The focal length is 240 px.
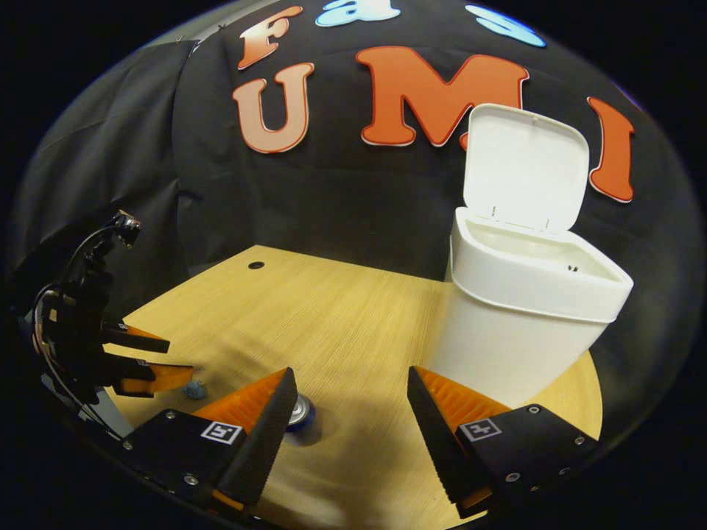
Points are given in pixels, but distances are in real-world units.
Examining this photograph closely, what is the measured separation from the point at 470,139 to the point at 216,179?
69.0 cm

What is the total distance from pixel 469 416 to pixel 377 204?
1.618ft

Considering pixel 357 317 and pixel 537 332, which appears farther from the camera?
pixel 357 317

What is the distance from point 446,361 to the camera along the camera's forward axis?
0.245 metres

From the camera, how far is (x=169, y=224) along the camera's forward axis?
1.809ft

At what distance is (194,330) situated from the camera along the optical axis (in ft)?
1.228

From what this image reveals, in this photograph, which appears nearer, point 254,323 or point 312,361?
point 312,361

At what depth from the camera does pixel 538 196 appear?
0.252 meters

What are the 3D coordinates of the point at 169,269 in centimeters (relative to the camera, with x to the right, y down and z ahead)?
(-59.3, 1.0, 59.0)

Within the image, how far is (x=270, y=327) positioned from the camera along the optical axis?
0.402 metres

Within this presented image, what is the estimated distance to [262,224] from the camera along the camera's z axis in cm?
69.1

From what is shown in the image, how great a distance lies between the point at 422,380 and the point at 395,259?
0.474 meters

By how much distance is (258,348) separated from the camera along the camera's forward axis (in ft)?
1.154

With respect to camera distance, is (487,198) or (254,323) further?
(254,323)

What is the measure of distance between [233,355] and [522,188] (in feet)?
1.767

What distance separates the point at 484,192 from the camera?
0.939 feet

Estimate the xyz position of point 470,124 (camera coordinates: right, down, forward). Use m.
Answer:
(0.162, -0.219, 0.239)

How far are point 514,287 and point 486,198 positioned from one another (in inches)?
7.50

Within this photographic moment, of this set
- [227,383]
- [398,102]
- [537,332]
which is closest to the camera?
[537,332]

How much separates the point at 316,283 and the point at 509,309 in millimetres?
424

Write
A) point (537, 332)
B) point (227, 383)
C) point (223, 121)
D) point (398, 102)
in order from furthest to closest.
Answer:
1. point (223, 121)
2. point (398, 102)
3. point (227, 383)
4. point (537, 332)

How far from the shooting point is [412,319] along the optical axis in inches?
16.91

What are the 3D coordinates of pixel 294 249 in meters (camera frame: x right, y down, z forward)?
(-0.179, -0.055, 0.696)
